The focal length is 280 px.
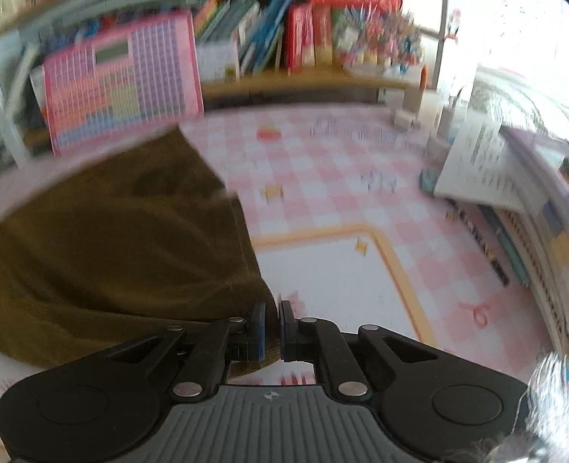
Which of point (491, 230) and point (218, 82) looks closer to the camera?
point (491, 230)

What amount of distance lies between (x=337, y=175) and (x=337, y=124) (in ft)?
0.47

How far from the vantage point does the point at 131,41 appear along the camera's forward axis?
1.188 feet

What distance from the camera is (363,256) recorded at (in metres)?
0.24

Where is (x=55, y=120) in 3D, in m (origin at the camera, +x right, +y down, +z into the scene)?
(-0.433, -0.219, 0.372)

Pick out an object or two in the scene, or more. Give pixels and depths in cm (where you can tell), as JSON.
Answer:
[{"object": "pink keyboard toy", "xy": [121, 80], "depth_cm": 38.5}, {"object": "bookshelf", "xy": [298, 38], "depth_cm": 46.0}, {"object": "pink checked table cover", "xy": [335, 185], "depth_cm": 31.0}, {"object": "dark olive-brown garment", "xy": [109, 253]}]

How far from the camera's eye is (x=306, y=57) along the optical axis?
1.694ft

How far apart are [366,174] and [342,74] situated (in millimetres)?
303

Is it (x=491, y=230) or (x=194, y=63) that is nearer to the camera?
(x=491, y=230)

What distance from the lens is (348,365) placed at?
0.07m

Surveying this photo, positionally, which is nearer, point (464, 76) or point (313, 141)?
point (313, 141)

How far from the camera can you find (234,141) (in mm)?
383

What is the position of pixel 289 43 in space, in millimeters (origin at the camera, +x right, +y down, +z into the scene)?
(15, -369, 462)

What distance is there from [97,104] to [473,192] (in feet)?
1.94

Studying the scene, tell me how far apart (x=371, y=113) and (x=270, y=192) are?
0.29 metres

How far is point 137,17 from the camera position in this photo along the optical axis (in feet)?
1.17

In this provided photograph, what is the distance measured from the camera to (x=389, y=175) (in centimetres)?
32.6

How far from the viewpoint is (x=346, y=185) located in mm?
312
